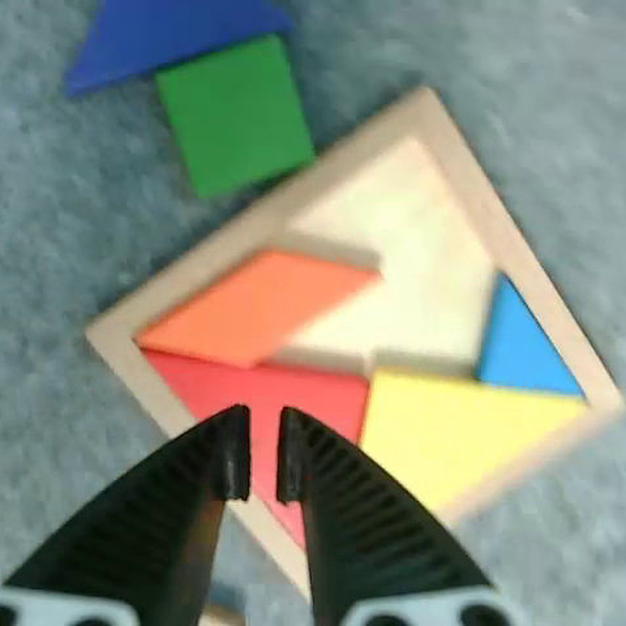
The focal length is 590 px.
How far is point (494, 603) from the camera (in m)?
0.075
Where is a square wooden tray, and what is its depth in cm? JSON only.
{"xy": [256, 210], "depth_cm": 16.7}
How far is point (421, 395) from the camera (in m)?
0.181
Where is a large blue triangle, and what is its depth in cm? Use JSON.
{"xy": [174, 34], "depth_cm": 15.8}
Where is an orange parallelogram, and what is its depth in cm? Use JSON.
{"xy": [258, 305], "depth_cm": 17.2}
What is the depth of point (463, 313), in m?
0.183
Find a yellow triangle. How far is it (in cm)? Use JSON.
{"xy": [454, 431], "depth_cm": 18.4}
